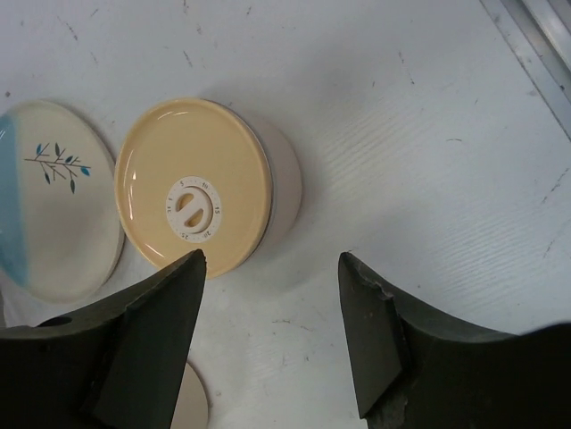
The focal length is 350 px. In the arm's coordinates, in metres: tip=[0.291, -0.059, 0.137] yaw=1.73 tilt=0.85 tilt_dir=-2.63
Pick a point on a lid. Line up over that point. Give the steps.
Lid: at (193, 178)
Spot straight below the gripper: (336, 227)
Gap right in the picture ≈ -0.076 m
Gap up in the picture ≈ 0.034 m
Picture right, in the arm's axes = (cos(yaw), sin(yaw)) = (cos(1.73), sin(1.73)) = (-0.159, 0.987)
Picture up, in the arm's axes = (-sin(yaw), cos(yaw)) = (-0.987, -0.159)
Move = gap right * picture right + gap up * picture up = -0.076 * (-0.159, 0.987) + 0.034 * (-0.987, -0.159) = (-0.021, -0.080) m
Target = tip + move = (0.291, -0.059) + (-0.021, -0.080) = (0.270, -0.139) m
Distance to move = sqrt((-0.021)^2 + (-0.080)^2) = 0.083 m
Lined up to begin with (within 0.02 m)? 0.083 >= 0.02, so no
